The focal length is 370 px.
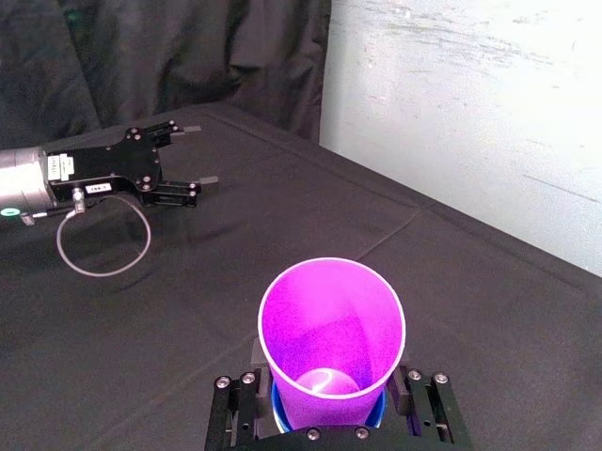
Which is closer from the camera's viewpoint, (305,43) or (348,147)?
(305,43)

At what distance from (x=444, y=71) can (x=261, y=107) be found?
0.42m

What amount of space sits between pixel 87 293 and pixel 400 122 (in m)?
0.70

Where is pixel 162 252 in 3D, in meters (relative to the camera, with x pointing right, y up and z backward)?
(-0.170, -0.025, -0.441)

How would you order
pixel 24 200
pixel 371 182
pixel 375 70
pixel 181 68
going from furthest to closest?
pixel 375 70 → pixel 181 68 → pixel 371 182 → pixel 24 200

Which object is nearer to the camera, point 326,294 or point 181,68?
point 326,294

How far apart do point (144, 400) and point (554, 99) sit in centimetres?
70.1

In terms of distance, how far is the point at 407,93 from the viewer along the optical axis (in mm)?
790

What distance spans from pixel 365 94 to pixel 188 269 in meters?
0.65

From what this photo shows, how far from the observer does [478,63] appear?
2.155 ft

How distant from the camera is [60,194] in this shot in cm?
33.8

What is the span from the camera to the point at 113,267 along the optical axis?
0.42 m

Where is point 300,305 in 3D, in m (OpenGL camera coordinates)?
(-0.002, -0.036, -0.180)

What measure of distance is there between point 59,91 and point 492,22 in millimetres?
765

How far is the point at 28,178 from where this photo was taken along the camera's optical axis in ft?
1.04

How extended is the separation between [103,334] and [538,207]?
718 millimetres

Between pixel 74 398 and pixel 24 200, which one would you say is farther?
pixel 24 200

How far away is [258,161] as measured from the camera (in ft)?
2.04

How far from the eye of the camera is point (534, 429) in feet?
0.92

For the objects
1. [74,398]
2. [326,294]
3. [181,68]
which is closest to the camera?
[326,294]

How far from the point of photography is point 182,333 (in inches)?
13.82

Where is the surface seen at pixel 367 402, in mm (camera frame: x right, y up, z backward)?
(25, -69, -148)

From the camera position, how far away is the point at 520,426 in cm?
28.2
